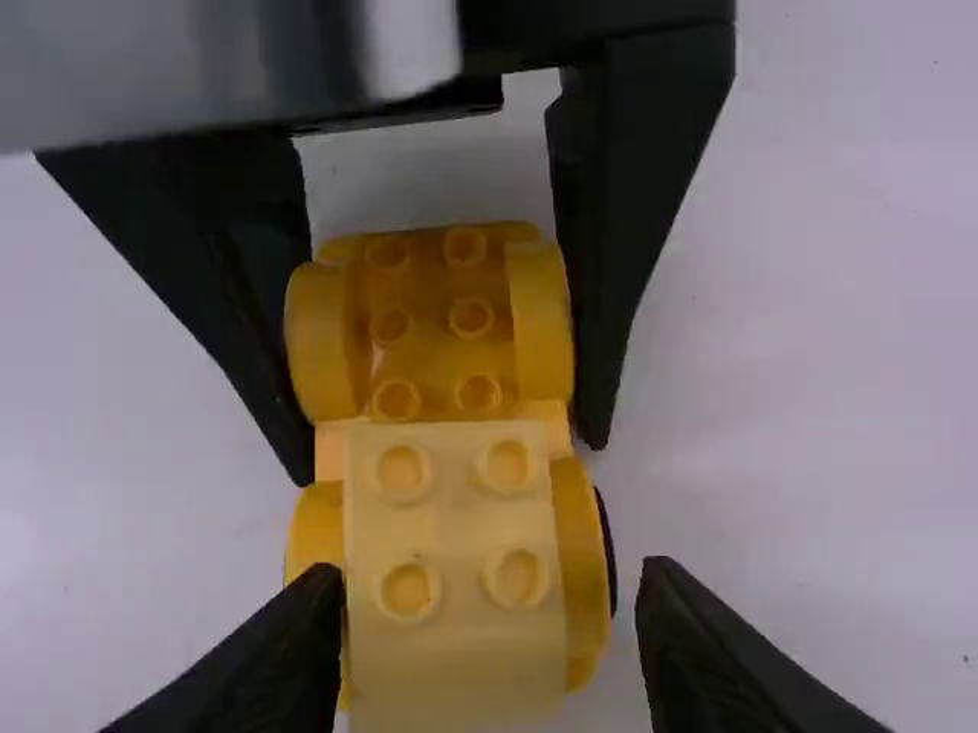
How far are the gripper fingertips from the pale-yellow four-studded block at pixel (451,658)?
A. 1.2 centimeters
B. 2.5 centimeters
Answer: A
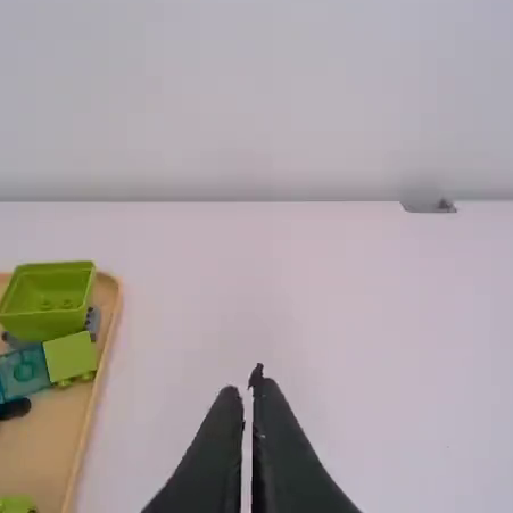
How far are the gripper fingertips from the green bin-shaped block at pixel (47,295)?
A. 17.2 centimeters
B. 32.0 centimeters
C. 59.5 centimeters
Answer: B
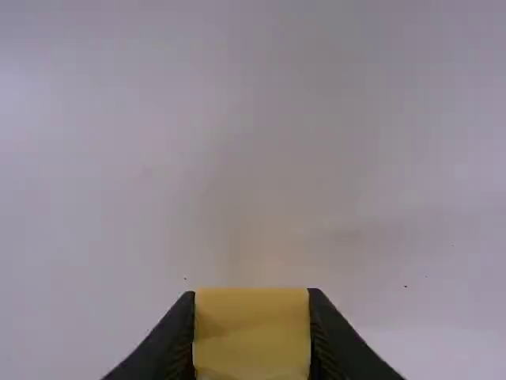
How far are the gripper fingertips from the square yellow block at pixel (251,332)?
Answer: 1.2 centimeters
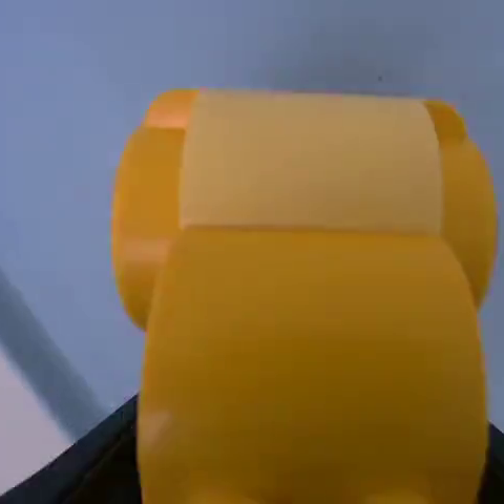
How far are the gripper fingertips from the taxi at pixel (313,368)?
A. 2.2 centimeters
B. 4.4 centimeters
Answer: B
